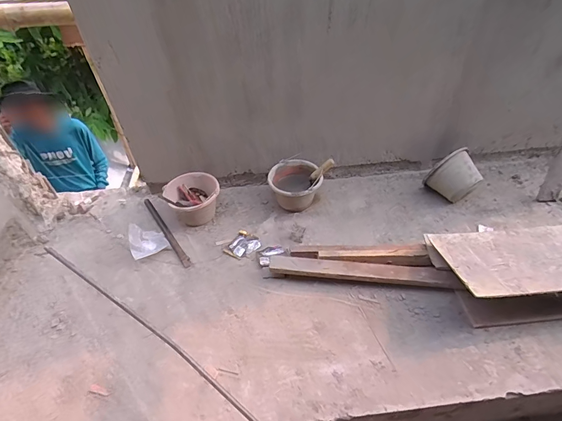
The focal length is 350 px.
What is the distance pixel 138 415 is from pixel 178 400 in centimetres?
12.3

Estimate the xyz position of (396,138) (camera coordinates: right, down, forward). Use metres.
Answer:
(0.531, -0.329, 1.594)

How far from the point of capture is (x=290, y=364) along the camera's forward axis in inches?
44.81

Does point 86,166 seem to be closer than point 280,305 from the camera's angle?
No

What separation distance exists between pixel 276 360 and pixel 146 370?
16.65 inches

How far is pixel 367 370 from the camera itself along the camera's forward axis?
3.617 ft

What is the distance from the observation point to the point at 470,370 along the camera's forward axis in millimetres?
1066

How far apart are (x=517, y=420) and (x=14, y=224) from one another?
195.5 centimetres

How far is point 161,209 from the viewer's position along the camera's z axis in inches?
62.72

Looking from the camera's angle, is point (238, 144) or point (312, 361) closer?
point (312, 361)

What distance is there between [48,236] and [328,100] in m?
1.335

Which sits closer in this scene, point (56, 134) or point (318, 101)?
point (318, 101)

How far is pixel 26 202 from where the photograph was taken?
147.6 cm

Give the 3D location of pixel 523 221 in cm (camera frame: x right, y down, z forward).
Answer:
(96.4, 4.3, 138.4)

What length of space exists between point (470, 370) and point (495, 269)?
0.325 m

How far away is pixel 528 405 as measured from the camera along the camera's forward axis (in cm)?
112.7

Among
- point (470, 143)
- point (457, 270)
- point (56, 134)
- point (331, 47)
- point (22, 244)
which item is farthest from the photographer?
point (56, 134)

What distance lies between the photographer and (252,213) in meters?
1.583

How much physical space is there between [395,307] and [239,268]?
23.48 inches

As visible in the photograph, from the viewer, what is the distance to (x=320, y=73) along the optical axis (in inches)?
53.70

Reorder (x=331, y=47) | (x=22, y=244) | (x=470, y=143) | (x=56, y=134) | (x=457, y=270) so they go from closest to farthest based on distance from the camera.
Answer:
(x=457, y=270), (x=331, y=47), (x=22, y=244), (x=470, y=143), (x=56, y=134)

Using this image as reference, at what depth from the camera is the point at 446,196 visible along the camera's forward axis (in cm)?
154.1

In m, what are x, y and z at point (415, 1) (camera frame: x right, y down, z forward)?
(0.450, -0.698, 1.163)
